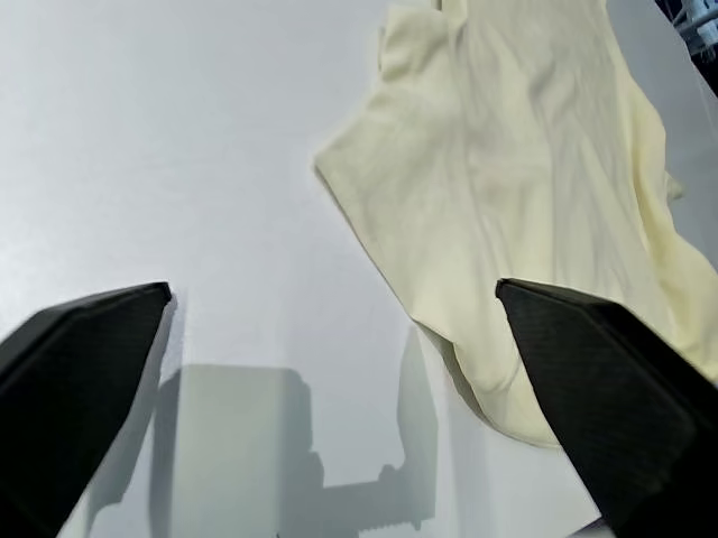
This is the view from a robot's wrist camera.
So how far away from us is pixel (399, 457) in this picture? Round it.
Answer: 13 cm
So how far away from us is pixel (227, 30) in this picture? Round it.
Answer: 14 cm
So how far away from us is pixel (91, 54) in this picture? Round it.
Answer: 11 cm
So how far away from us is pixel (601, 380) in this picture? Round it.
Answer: 6 cm
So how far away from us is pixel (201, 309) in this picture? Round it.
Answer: 11 cm
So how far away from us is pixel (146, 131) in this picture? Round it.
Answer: 12 cm
